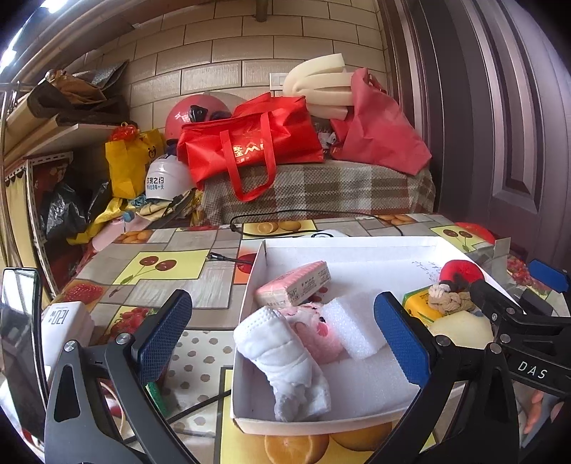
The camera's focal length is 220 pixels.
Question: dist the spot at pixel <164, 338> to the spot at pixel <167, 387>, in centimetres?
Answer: 11.9 cm

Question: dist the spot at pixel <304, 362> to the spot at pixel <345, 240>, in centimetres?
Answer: 22.1 cm

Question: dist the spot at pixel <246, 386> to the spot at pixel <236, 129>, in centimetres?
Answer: 58.1 cm

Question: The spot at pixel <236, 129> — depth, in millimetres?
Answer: 545 mm

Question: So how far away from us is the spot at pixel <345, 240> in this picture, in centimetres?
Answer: 31.1 cm

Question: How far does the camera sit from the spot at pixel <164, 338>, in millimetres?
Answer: 75 mm

